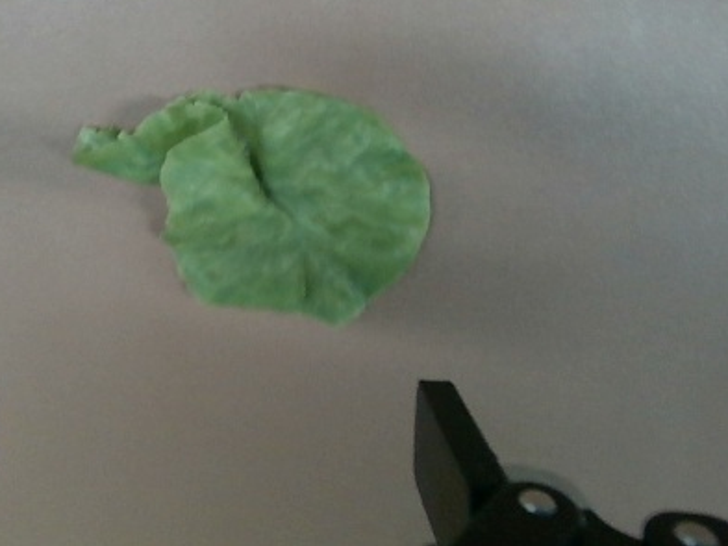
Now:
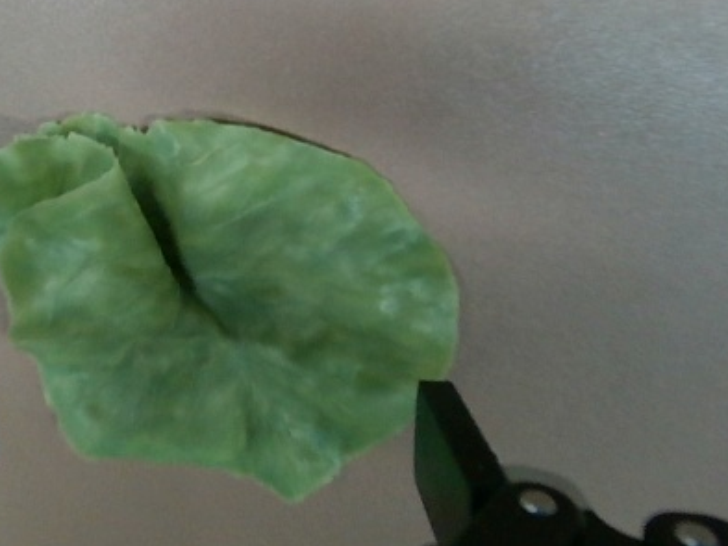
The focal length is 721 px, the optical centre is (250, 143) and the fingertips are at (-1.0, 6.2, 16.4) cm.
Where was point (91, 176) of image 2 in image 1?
[210, 124]
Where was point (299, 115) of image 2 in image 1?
[328, 84]
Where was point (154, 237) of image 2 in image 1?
[248, 158]
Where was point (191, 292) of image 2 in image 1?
[270, 193]
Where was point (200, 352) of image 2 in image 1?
[276, 231]
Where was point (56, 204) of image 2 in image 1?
[192, 141]
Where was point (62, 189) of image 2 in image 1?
[194, 132]
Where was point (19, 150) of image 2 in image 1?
[168, 112]
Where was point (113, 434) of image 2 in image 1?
[224, 289]
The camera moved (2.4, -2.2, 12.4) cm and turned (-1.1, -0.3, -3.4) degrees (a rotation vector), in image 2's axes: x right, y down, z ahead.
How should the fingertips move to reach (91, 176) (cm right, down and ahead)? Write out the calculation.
In image 1: (210, 124)
Lens distortion: small
With the camera's turn undone = (210, 124) rotated by (1.1, 0.3, 3.4) degrees = (215, 108)
Shift in x = 215 − 91 = 124 px
Pixels from centre = 215 − 250 = -35 px
Depth = (focal length × move right − pixels from centre × move ahead) / shift = (721 × 2.4 − (-35) × 12.4) / 124 = (1730.4 − (-434)) / 124 = 2164.4 / 124 = 17.5 cm
Right of the camera = (x − centre x) × depth / focal length = (91 − 250) × 17.5 / 721 = -3.9 cm
Down from the camera = (y − centre y) × depth / focal length = (176 − 143) × 17.5 / 721 = 0.8 cm
Offset = (right, down, depth) − fingertips = (-3.9, 0.8, 17.5) − (-1.0, 6.2, 16.4) = (-2.9, -5.4, 1.1) cm
Between the fingers? no
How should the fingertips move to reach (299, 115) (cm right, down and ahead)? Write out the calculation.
In image 1: (328, 84)
Lens distortion: small
With the camera's turn undone = (328, 84) rotated by (1.1, 0.3, 3.4) degrees = (336, 75)
Shift in y = 75 − 115 = -40 px
Pixels from centre = 75 − 143 = -68 px
Depth = (focal length × move down − pixels from centre × move ahead) / shift = (721 × (-2.2) − (-68) × 12.4) / (-40) = (-1586.2 − (-843.2)) / (-40) = -743 / (-40) = 18.6 cm
Right of the camera = (x − centre x) × depth / focal length = (299 − 250) × 18.6 / 721 = 1.3 cm
Down from the camera = (y − centre y) × depth / focal length = (115 − 143) × 18.6 / 721 = -0.7 cm
Offset = (right, down, depth) − fingertips = (1.3, -0.7, 18.6) − (-1.0, 6.2, 16.4) = (2.3, -6.9, 2.2) cm
Between the fingers? no
